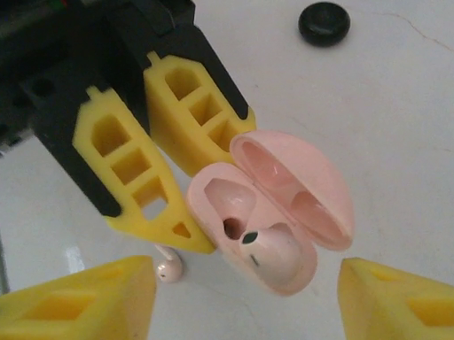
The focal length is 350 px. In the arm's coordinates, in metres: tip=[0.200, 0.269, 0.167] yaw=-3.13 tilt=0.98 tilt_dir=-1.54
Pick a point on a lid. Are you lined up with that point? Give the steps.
Lid: pixel (288, 168)
Where the gripper would land if lowered straight down: (247, 277)
Gap right in the picture ≈ 0.012 m
Gap up in the picture ≈ 0.026 m
Picture right, in the arm's axes = (cos(yaw), sin(yaw)) = (cos(-3.13), sin(-3.13)) = (-1.000, -0.012)
Picture up, in the arm's axes = (-sin(yaw), cos(yaw)) = (0.012, -1.000)
Move = gap right * picture right + gap up * picture up = 0.012 * (-1.000, -0.012) + 0.026 * (0.012, -1.000) = (-0.012, -0.026) m
New position = tip + move = (0.200, 0.269) + (-0.012, -0.026) = (0.188, 0.243) m
Length of the move = sqrt((-0.012)^2 + (-0.026)^2) = 0.029 m
Lined up (within 0.02 m)? 0.029 >= 0.02, so no
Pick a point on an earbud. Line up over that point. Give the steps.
Earbud: pixel (169, 270)
Where the gripper would land if lowered straight down: (247, 277)
Gap right in the picture ≈ -0.057 m
Gap up in the picture ≈ 0.027 m
Picture right, in the arm's axes = (cos(yaw), sin(yaw)) = (cos(-3.13), sin(-3.13)) = (-1.000, -0.012)
Picture up, in the arm's axes = (-sin(yaw), cos(yaw)) = (0.012, -1.000)
Move = gap right * picture right + gap up * picture up = -0.057 * (-1.000, -0.012) + 0.027 * (0.012, -1.000) = (0.057, -0.026) m
New position = tip + move = (0.200, 0.269) + (0.057, -0.026) = (0.257, 0.243) m
Length of the move = sqrt(0.057^2 + (-0.026)^2) = 0.063 m
Already lined up (within 0.02 m)? 0.063 >= 0.02, so no
